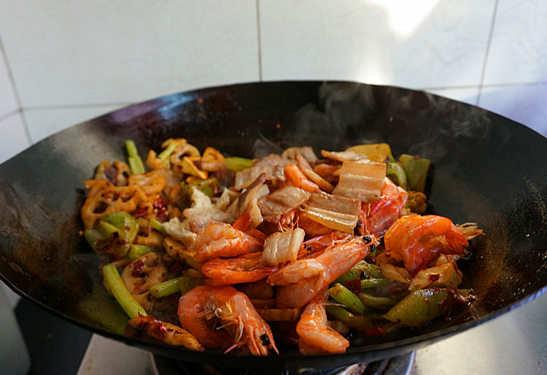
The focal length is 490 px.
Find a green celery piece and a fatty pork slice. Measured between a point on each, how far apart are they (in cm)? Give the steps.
Green celery piece: at (418, 307), depth ≈ 31.9 cm
Fatty pork slice: at (333, 211), depth ≈ 37.3 cm
Gap across the image ≈ 7.8 cm
Depth gap = 37.3 - 31.9 = 5.4 cm
Total distance = √(gap across the image² + depth gap²) = √(7.8² + 5.4²) = 9.5 cm
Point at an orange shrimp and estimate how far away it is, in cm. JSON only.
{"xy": [317, 272], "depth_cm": 31.5}
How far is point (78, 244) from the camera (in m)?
0.41
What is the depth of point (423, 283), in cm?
33.0
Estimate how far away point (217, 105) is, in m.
0.53
